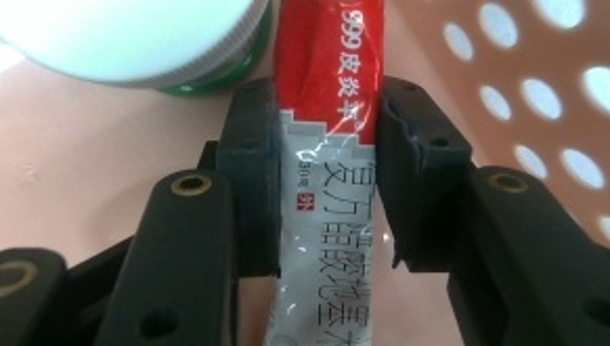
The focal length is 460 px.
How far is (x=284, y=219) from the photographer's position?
0.309 feet

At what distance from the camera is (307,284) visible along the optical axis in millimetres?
96

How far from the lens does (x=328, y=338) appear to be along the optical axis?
0.320ft

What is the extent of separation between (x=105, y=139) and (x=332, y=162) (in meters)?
0.057

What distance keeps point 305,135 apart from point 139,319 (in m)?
0.049

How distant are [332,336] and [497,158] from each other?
57mm

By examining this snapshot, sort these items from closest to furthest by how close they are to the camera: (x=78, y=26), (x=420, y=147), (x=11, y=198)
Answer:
(x=78, y=26), (x=420, y=147), (x=11, y=198)

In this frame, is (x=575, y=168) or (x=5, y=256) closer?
(x=5, y=256)

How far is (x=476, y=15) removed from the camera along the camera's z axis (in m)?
0.081

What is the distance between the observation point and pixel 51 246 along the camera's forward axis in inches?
4.39

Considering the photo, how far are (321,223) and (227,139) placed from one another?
27 millimetres

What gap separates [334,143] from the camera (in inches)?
3.58

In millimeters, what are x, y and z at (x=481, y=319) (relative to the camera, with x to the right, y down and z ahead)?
(28, 23, 73)

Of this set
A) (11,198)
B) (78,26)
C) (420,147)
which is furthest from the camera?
(11,198)

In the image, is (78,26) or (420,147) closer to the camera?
(78,26)

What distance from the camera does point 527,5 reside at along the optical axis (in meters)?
0.068

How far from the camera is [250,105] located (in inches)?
3.57

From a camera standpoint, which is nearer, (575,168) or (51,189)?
(575,168)

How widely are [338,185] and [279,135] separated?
0.016m

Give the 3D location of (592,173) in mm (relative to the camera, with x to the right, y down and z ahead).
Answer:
(51, 0, 81)

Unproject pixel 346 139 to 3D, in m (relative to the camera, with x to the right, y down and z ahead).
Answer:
(0.008, -0.007, 0.091)

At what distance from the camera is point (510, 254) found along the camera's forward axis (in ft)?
0.205

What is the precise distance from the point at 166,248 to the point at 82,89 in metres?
0.064
